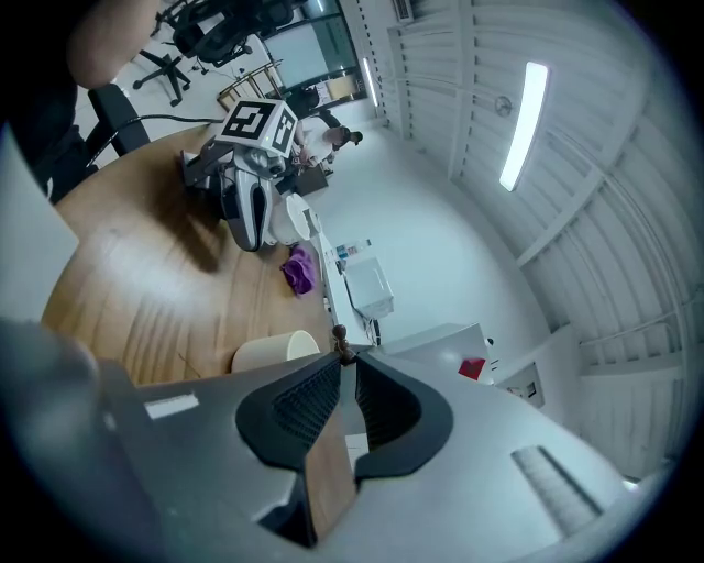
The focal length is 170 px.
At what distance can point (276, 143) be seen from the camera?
16.3 cm

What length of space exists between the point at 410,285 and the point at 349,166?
2544mm

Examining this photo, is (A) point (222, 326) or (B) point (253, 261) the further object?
(B) point (253, 261)

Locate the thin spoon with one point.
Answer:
(340, 343)

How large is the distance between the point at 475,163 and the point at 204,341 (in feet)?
9.877

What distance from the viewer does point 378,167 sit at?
2658mm

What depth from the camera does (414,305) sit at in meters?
1.669

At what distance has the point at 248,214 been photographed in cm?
18.2

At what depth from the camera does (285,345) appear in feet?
0.532

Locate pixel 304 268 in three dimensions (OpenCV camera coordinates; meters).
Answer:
(-0.122, -0.019, 0.418)

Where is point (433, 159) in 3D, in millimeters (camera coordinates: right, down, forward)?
(1532, -2163, 2524)

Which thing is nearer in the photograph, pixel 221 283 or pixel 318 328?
pixel 221 283

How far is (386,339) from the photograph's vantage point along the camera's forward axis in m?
1.587

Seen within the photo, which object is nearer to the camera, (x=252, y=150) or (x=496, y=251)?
(x=252, y=150)

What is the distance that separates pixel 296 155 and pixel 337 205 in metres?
1.156

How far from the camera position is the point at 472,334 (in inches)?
35.48

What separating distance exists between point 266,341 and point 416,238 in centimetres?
208.8

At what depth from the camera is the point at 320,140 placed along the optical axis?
1449mm
